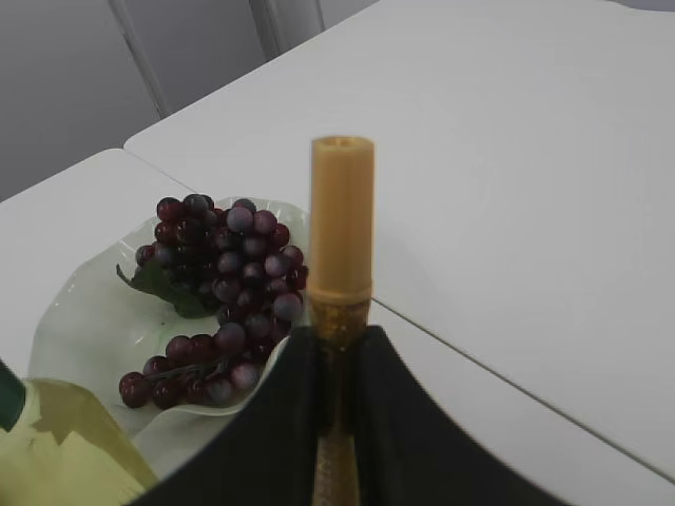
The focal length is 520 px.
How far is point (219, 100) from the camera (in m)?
0.786
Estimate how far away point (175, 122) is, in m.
0.759
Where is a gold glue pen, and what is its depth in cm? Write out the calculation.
Position in the image: (343, 160)
Opposite edges: (311, 320), (366, 321)
Span in the image = sqrt((366 - 311)^2 + (321 - 320)^2) = 55 px
Physical span: about 1.1 cm
Distance from the camera = focal length * physical span / span in the image = 520 * 1.1 / 55 = 10.4 cm
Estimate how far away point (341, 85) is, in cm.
72.5
